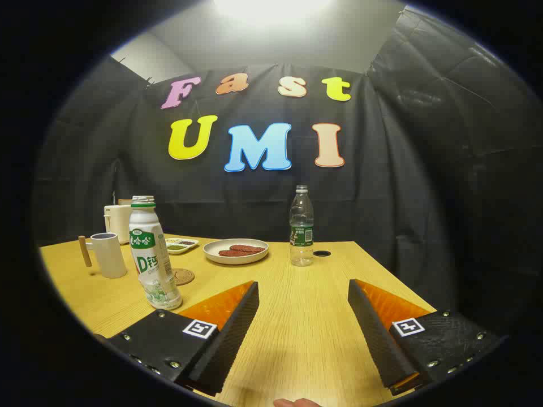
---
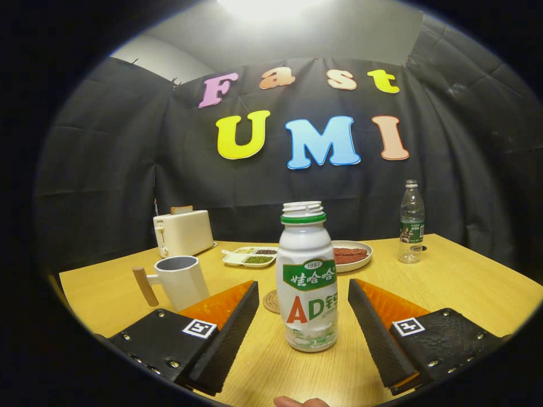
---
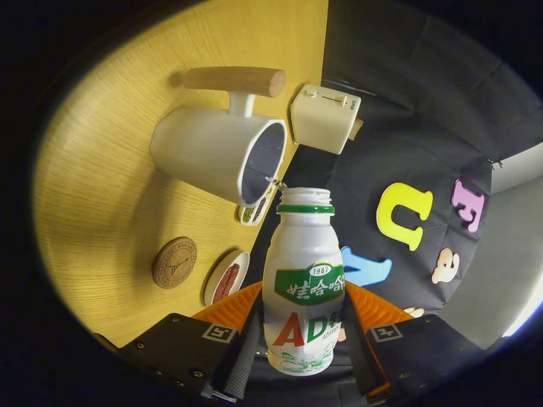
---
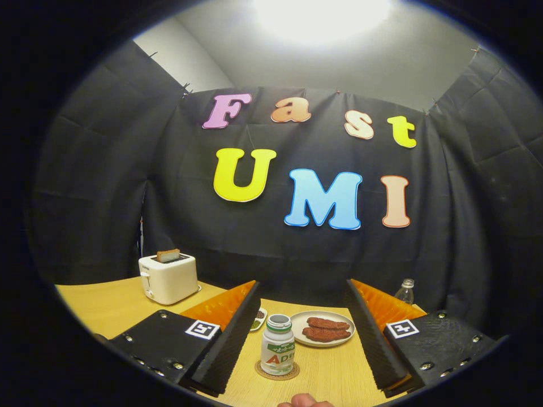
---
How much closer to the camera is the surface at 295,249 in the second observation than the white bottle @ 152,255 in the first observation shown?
55mm
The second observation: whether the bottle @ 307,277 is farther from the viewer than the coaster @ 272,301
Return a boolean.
False
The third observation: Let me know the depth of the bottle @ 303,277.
Around 92mm
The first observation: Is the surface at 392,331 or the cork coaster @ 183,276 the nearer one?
The surface at 392,331
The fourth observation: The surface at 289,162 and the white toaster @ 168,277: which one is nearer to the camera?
The white toaster @ 168,277
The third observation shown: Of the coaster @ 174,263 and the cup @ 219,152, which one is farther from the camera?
The coaster
